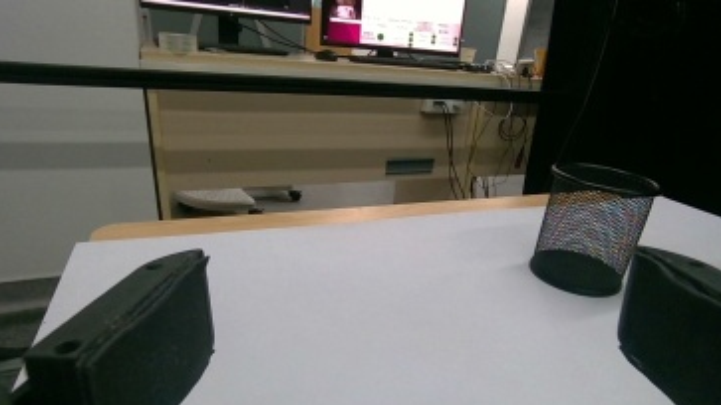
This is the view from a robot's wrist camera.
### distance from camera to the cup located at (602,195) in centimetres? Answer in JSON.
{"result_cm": 34.0}

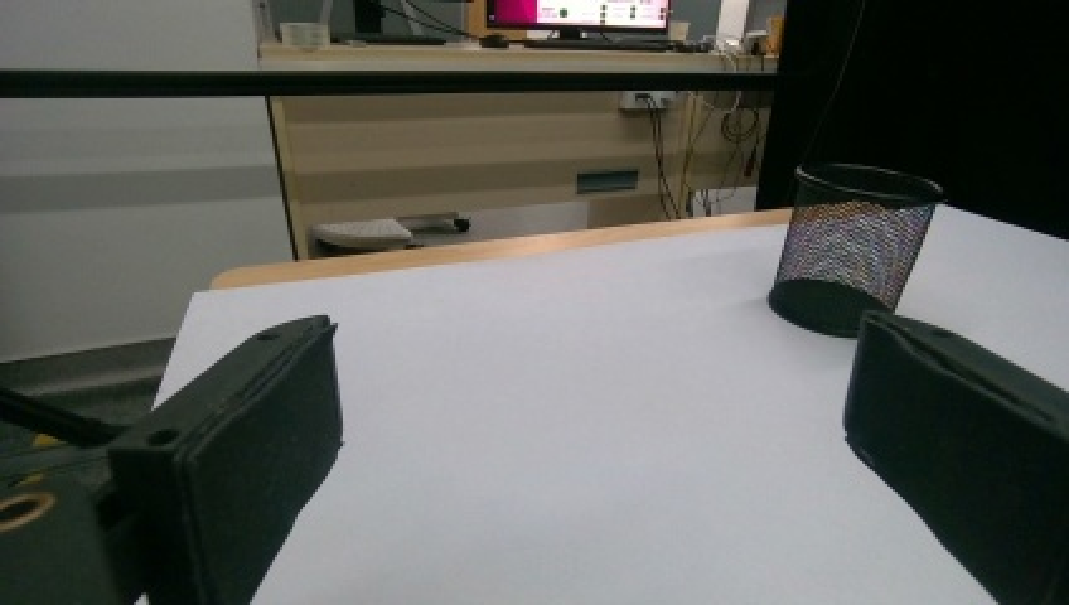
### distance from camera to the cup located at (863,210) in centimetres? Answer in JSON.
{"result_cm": 32.8}

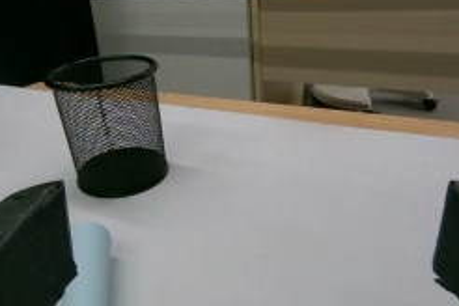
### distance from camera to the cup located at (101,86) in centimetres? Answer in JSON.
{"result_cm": 28.8}

